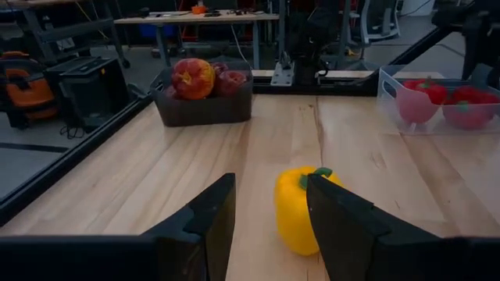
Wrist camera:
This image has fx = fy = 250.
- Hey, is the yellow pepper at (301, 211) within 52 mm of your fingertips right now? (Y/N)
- N
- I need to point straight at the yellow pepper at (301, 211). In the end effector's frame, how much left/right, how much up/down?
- right: 32 mm; down: 73 mm
